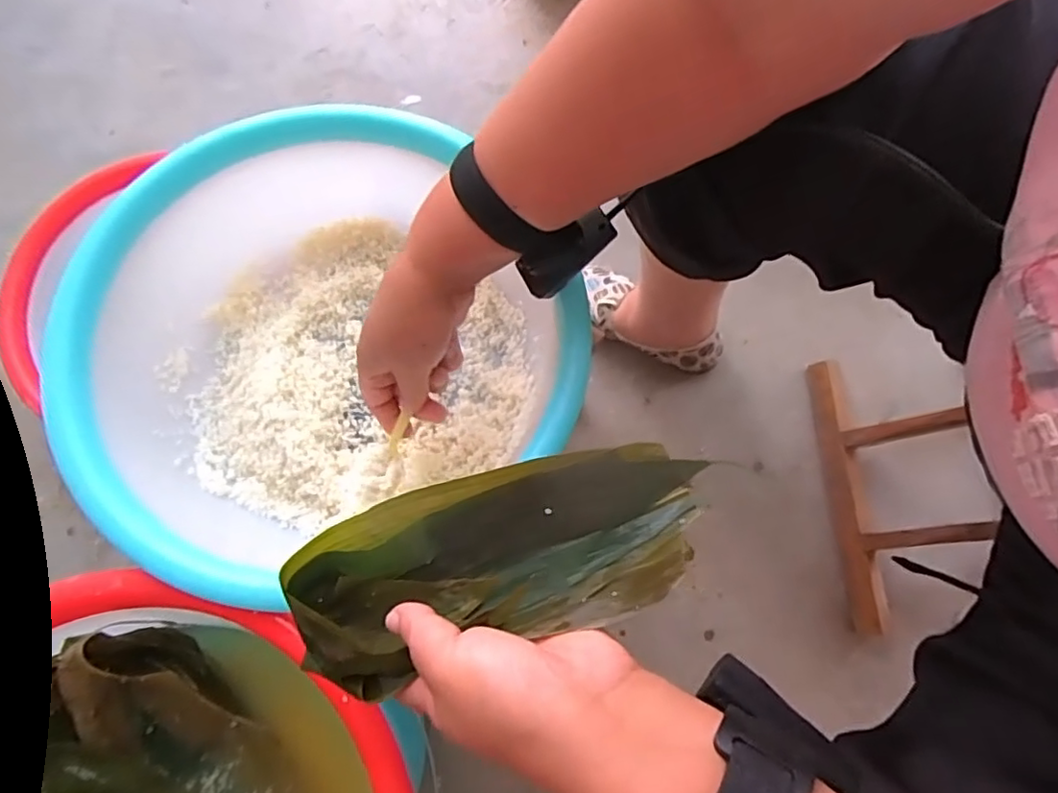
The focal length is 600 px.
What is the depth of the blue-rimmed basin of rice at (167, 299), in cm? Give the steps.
Opposite edges: (117, 549), (580, 281)
Real size: about 41.5 cm
Apparent size = sqrt((580 - 117)^2 + (549 - 281)^2) = 535 px
Distance = focal length * real size / apparent size = 600 * 41.5 / 535 = 46.5 cm
